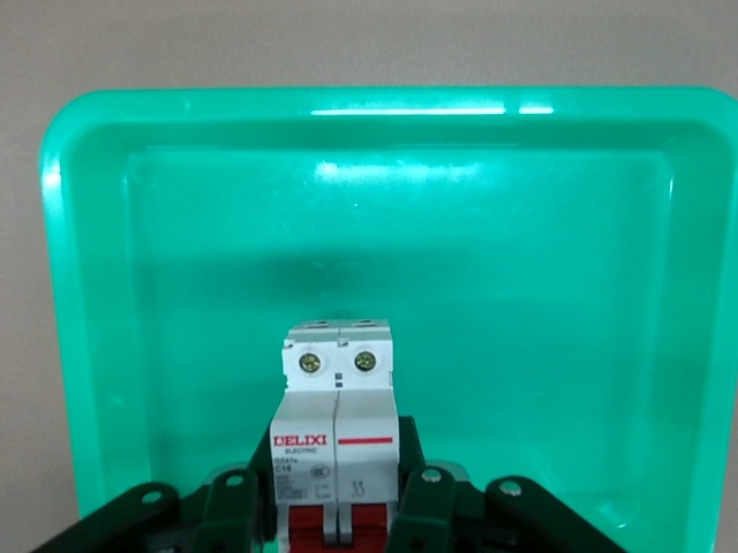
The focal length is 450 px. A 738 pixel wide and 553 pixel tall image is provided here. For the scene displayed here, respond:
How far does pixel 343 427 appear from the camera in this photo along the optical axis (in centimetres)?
12.4

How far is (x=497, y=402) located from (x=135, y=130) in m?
0.229

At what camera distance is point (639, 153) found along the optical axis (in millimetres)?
220

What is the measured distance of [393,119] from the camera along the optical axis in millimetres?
197

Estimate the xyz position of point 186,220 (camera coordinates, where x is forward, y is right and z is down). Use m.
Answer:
(0.232, -0.097, -0.030)

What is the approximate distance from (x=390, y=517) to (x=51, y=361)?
221mm

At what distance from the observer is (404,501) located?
4.18 inches

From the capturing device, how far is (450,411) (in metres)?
0.247

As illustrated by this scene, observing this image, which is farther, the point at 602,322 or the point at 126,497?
the point at 602,322

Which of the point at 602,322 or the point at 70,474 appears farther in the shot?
the point at 70,474

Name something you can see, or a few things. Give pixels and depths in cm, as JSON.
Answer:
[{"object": "circuit breaker", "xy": [337, 433], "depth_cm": 12.4}]

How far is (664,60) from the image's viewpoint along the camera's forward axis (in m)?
0.215

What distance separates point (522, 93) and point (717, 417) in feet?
0.586

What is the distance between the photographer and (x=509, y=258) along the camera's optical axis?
9.15 inches

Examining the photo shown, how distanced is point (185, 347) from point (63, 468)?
4.20 inches

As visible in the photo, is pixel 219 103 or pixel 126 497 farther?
pixel 219 103

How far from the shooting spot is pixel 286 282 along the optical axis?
23.7cm

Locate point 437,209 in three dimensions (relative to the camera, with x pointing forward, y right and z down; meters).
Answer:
(0.229, 0.034, -0.035)
